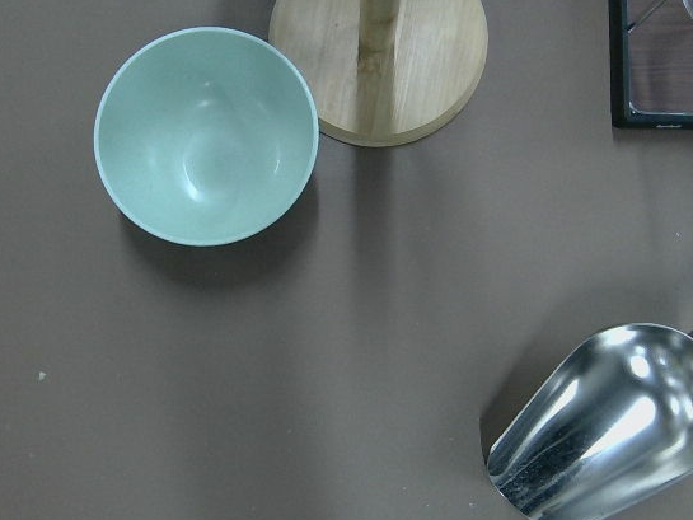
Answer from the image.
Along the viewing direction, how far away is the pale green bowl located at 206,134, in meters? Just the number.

0.397

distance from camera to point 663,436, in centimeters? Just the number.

36.6

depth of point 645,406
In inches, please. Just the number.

14.5

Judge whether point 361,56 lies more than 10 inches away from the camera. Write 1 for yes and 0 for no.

1

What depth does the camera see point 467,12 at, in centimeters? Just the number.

40.8

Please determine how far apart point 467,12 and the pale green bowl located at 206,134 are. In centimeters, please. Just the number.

19.8

